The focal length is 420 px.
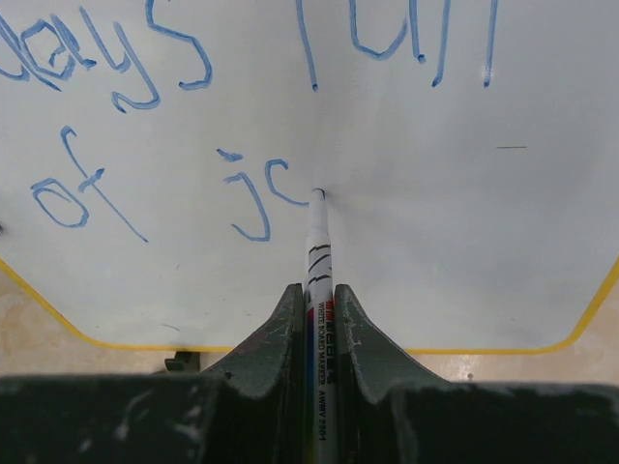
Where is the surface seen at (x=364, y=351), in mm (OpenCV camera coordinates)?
(11, 24, 85)

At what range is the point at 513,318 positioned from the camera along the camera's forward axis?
24.6cm

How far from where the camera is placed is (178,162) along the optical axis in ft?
0.604

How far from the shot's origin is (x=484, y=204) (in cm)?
18.2

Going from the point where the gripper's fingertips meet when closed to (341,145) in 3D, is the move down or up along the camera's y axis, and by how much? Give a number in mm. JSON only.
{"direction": "up", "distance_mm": 56}

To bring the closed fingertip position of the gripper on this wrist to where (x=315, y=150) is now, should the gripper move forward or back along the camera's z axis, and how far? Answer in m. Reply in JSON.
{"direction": "forward", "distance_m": 0.022}

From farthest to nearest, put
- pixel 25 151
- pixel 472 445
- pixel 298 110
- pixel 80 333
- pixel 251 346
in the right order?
pixel 80 333, pixel 25 151, pixel 298 110, pixel 251 346, pixel 472 445

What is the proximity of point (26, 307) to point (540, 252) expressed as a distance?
39.3 cm

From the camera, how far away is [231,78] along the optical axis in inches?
5.96

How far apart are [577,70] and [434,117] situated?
0.049 m

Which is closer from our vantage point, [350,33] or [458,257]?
[350,33]

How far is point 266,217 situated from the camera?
20.3 centimetres

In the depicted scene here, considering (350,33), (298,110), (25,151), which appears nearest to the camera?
(350,33)

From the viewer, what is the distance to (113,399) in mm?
33

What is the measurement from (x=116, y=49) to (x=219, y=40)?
3.7cm

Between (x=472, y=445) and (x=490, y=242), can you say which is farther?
(x=490, y=242)

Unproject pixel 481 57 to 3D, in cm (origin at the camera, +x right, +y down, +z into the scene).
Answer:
(5.7, -5.8, 13.5)

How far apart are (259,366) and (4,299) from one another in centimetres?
38.5

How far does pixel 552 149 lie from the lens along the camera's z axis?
0.157 metres

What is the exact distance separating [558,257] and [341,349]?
6.48 inches

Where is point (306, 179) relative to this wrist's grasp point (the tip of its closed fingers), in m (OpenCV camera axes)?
(-0.007, -0.044, 0.034)

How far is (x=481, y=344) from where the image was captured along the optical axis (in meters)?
0.273

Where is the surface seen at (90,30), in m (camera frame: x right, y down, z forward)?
(-0.074, -0.068, 0.145)

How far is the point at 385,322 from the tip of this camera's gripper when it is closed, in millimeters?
126

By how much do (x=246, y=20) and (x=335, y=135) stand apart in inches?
2.02

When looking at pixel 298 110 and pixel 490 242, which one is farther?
pixel 490 242

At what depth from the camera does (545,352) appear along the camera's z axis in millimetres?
273
